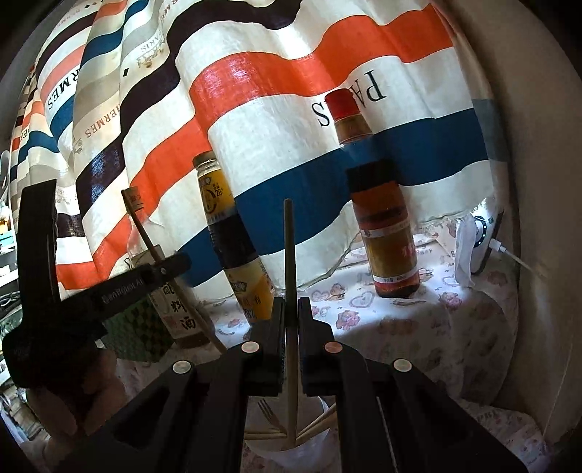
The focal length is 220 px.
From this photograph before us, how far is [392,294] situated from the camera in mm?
249

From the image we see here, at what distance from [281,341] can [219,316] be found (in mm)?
324

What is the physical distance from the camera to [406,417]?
1.72 inches

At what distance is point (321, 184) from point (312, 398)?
0.231 m

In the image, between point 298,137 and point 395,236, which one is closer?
point 298,137

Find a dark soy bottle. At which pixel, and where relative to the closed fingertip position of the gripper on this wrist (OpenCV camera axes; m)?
[232, 247], offset (-0.071, -0.034, 0.133)

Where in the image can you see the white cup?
(312, 454)

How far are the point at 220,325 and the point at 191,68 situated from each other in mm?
367

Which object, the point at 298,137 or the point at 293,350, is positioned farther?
the point at 298,137

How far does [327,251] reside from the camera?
8.64 inches

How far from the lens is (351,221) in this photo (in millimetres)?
257

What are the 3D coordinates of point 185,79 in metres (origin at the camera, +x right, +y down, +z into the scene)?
(-0.123, -0.193, 0.184)

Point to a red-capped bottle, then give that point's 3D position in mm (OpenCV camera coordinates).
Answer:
[385,236], at (105, -10, 232)

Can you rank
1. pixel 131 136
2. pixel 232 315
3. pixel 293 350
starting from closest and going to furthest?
pixel 293 350, pixel 131 136, pixel 232 315

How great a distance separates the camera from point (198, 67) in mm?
165

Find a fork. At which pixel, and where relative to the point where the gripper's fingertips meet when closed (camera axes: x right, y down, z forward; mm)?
[269,411], offset (-26, 155, 76)

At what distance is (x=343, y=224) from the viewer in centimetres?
24.1

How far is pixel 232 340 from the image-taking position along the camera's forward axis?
0.941 feet

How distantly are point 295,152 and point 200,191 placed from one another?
13.2 cm

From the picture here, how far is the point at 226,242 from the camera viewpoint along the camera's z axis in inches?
10.32

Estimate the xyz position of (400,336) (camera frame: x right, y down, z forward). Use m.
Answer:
(0.125, 0.104, 0.219)
